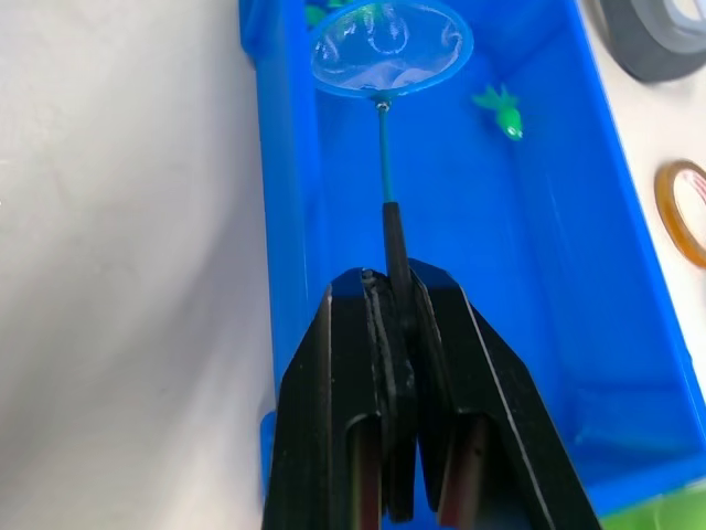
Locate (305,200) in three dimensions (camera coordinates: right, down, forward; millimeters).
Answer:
(-17, -21, 150)

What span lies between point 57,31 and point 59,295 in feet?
0.413

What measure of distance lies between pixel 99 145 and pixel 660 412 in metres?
0.290

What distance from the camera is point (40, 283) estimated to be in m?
0.159

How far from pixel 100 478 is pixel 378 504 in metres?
0.132

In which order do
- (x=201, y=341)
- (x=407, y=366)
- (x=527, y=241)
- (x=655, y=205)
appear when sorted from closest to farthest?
1. (x=407, y=366)
2. (x=201, y=341)
3. (x=527, y=241)
4. (x=655, y=205)

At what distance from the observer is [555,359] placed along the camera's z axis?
25.1 centimetres

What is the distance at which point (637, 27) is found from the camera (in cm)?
37.6

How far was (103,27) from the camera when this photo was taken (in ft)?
0.670

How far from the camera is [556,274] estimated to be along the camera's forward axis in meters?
0.254

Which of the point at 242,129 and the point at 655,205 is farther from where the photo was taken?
the point at 655,205

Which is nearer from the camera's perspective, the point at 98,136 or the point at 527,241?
the point at 98,136

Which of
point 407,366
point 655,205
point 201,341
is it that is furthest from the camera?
point 655,205

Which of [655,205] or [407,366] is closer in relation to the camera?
[407,366]

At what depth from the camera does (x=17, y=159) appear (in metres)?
0.171

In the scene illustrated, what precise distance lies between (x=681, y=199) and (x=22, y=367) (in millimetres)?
465

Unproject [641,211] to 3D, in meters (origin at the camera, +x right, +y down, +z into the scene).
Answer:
(0.149, -0.026, 0.221)

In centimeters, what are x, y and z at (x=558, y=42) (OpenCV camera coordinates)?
(11.8, -12.6, 24.5)

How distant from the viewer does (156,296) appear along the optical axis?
0.567 ft

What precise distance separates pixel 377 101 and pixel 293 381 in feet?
0.479

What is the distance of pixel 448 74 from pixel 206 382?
162mm

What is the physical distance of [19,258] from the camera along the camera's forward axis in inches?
6.26

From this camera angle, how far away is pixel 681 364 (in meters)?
0.202
